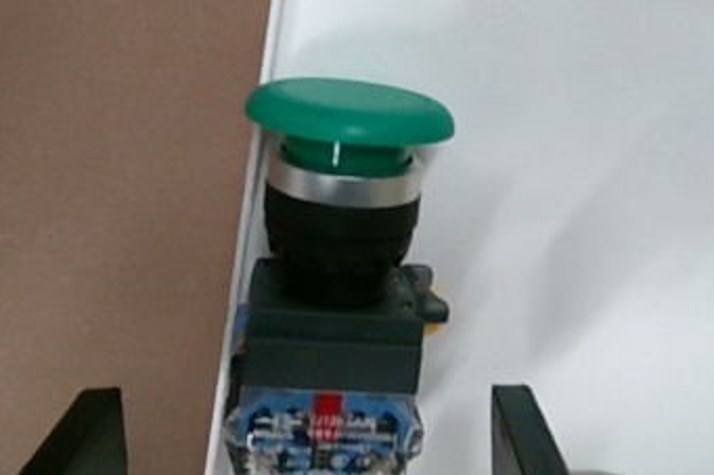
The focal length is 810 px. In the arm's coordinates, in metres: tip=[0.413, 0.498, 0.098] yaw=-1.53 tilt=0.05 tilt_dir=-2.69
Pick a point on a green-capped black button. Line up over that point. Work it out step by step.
Green-capped black button: at (331, 283)
Spot straight below the gripper: (305, 415)
Offset right in the picture ≈ 0.006 m
Offset up in the picture ≈ 0.033 m
Picture right, in the arm's axes = (cos(yaw), sin(yaw)) = (cos(-1.53), sin(-1.53)) = (0.041, -0.999)
Picture up, in the arm's axes = (-sin(yaw), cos(yaw)) = (0.999, 0.041)
Move = offset right × picture right + offset up × picture up = 0.006 × (0.041, -0.999) + 0.033 × (0.999, 0.041) = (0.033, -0.005) m
Target = tip + move = (0.413, 0.498) + (0.033, -0.005) = (0.446, 0.493) m
Length of the move = √(0.033² + (-0.005)²) = 0.033 m
Lined up before moving (within 0.02 m)? 0.033 ≥ 0.02, so no
